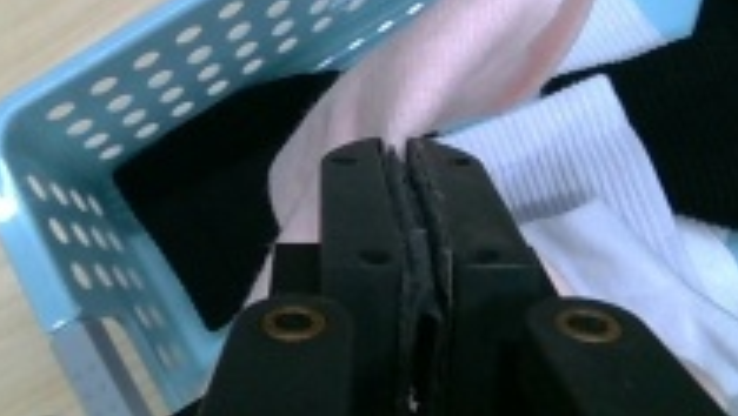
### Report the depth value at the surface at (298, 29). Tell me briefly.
Roughly 27.2 centimetres.

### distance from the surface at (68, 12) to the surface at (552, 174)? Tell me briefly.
Straight line: 20.1 centimetres.

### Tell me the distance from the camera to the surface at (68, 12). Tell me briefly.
30.3 centimetres.

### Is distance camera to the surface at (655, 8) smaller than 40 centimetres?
Yes

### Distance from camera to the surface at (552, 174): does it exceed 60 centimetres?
No

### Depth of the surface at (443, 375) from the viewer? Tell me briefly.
8.4 centimetres.

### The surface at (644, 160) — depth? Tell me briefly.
Estimated at 26.3 centimetres.

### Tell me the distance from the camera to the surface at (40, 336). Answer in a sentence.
It's roughly 28.4 centimetres from the lens.

